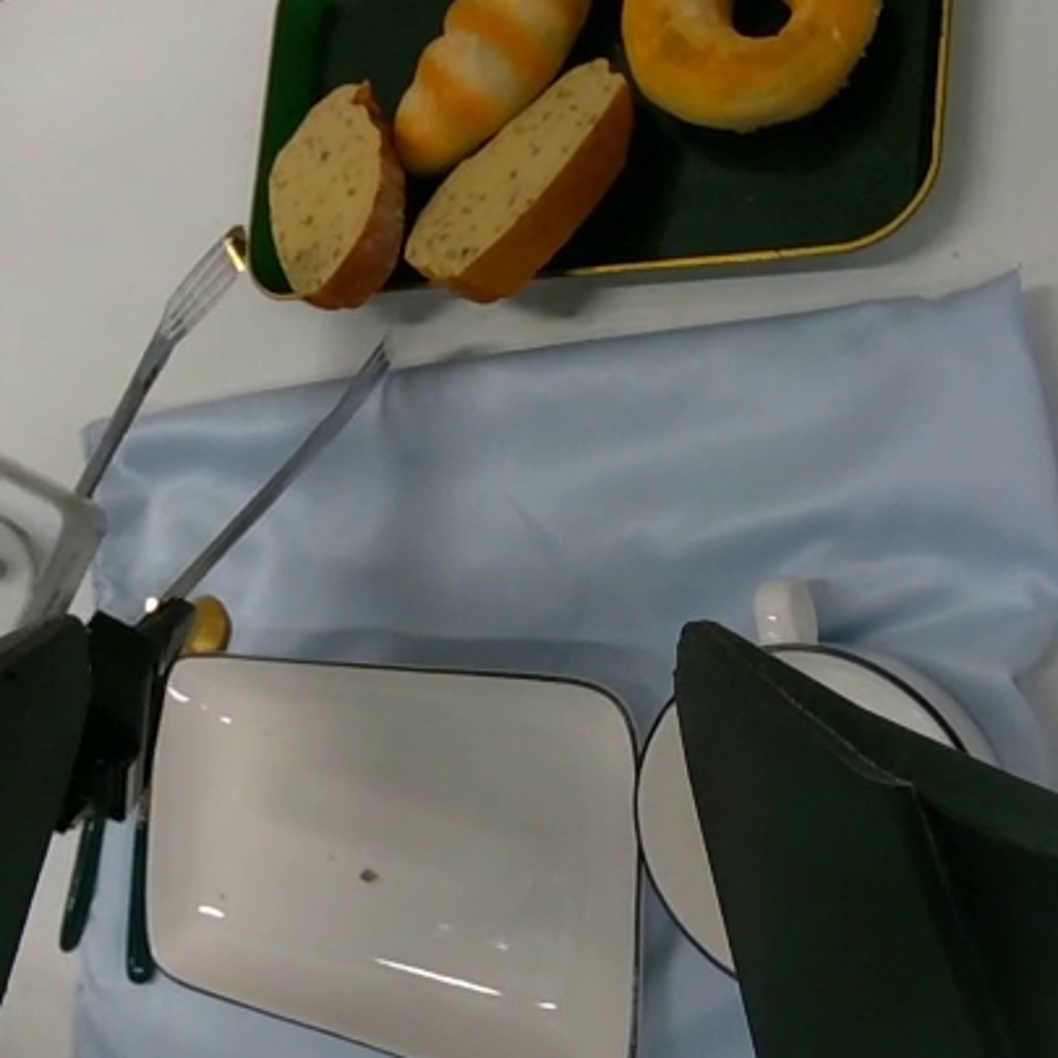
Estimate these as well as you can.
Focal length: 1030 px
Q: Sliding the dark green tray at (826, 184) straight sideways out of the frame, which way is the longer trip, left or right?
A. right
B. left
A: B. left
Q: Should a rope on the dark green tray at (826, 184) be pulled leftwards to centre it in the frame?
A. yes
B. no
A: A. yes
